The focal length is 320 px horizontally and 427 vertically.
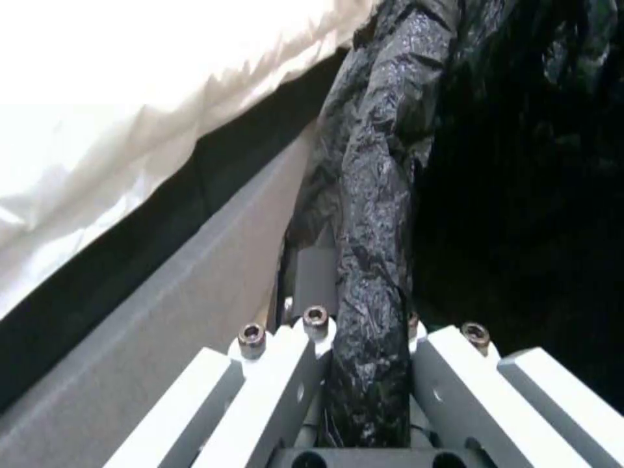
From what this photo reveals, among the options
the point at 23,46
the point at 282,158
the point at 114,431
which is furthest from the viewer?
the point at 282,158

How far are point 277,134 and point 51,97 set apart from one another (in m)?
0.455

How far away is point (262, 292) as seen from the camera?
2.181 ft

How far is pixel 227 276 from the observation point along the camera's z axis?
0.554 metres

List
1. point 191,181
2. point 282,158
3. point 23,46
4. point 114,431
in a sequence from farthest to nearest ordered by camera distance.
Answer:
1. point 282,158
2. point 191,181
3. point 114,431
4. point 23,46

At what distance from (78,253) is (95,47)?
17.1 cm

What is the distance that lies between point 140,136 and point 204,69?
114mm

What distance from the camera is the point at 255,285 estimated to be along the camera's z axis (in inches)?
25.01

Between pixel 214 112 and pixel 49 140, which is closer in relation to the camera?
pixel 49 140

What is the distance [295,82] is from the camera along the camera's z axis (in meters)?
0.727

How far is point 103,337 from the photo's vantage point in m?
0.388

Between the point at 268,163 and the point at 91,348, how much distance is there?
0.410 meters

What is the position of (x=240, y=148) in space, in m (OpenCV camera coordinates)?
(-0.134, -0.122, 0.586)

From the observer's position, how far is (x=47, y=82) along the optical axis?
0.895ft

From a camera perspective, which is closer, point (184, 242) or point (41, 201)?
point (41, 201)

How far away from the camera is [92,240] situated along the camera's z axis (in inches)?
13.54

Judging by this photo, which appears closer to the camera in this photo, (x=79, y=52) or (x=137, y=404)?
(x=79, y=52)

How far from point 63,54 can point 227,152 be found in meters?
0.284

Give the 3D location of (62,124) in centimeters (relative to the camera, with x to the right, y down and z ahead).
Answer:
(-22.7, -7.6, 28.5)

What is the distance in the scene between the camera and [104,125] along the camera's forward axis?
0.315m

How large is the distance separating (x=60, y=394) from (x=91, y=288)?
0.090 m

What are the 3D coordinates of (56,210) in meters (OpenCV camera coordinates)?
(-0.244, -0.019, 0.300)

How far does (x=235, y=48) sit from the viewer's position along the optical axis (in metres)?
0.467
